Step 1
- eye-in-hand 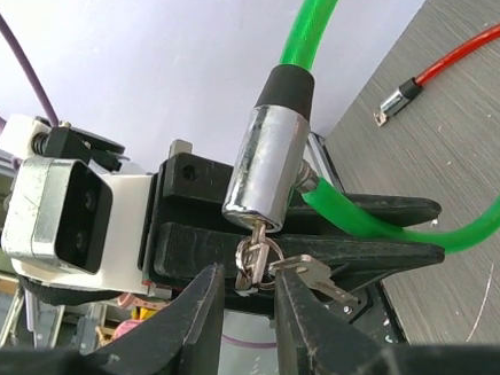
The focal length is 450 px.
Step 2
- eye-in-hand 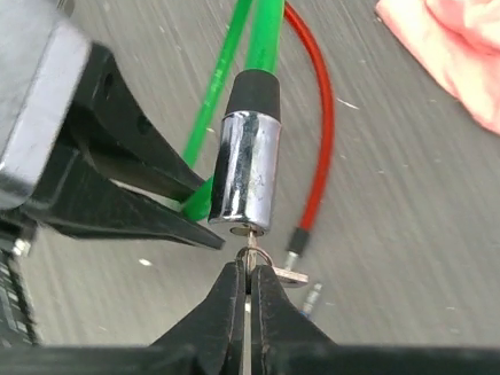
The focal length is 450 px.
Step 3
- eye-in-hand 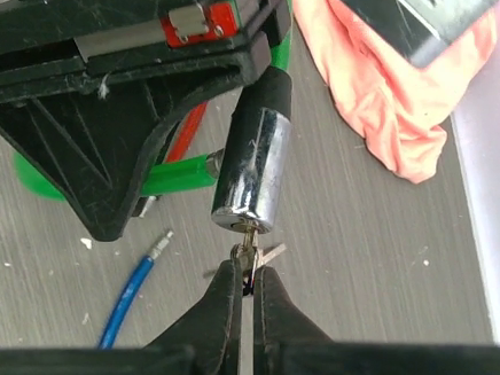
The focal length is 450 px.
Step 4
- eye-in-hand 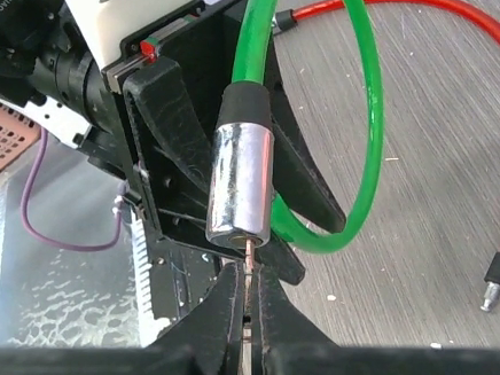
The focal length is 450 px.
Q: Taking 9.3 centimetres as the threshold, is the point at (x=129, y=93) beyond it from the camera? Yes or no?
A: Yes.
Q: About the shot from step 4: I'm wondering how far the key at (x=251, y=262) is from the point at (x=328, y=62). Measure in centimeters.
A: 46.6 centimetres.
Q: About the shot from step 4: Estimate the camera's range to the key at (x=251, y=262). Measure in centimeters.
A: 14.0 centimetres.
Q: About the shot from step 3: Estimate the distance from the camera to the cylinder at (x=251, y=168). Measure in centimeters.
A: 14.9 centimetres.
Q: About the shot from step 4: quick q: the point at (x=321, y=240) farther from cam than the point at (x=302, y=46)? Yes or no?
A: No.
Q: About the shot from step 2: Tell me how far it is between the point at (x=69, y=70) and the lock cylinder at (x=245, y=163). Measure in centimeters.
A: 6.7 centimetres.
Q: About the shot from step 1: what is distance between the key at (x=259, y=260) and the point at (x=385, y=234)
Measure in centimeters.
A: 7.6 centimetres.
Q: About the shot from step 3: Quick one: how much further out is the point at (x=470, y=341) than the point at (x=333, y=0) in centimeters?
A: 8.8 centimetres.
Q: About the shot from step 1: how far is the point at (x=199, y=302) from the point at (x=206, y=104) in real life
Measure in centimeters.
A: 74.2 centimetres.
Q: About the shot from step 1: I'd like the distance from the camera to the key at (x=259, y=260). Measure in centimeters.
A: 14.2 centimetres.
